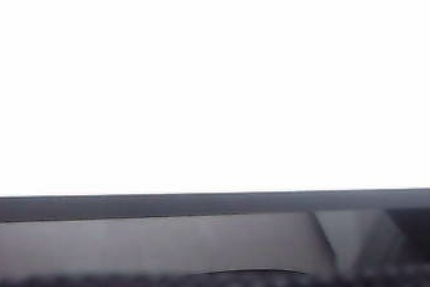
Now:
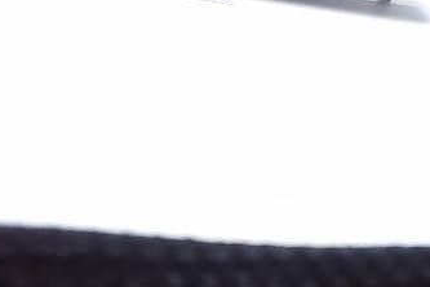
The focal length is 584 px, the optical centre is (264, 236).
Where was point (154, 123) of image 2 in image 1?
[126, 56]
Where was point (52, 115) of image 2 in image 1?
[31, 51]
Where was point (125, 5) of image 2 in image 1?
out of view
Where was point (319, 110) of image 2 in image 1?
[283, 42]
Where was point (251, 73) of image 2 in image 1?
[219, 8]
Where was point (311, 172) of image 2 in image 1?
[273, 98]
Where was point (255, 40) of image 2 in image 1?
out of view
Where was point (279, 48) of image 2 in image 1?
out of view
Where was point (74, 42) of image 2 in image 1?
out of view
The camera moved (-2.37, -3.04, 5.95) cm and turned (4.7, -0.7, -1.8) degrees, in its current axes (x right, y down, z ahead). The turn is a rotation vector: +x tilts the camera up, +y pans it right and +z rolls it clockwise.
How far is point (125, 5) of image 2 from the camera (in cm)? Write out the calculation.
Same point in image 1: out of view, so can't triangulate
Estimated depth ≈ 76.4 cm
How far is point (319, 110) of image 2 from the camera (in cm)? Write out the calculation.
Same point in image 1: (283, 42)
Lens distortion: small
With the camera's turn undone = (283, 42) rotated by (-4.7, 0.7, 1.8) degrees = (295, 95)
Shift in x = 295 - 319 = -24 px
Pixels from centre = 295 - 264 = 31 px
Depth = (focal length × move right - pixels from centre × move ahead) / shift = (584 × (-2.37) - 31 × 5.95) / (-24) = (-1384.08 - 184.45) / (-24) = -1568.53 / (-24) = 65.4 cm
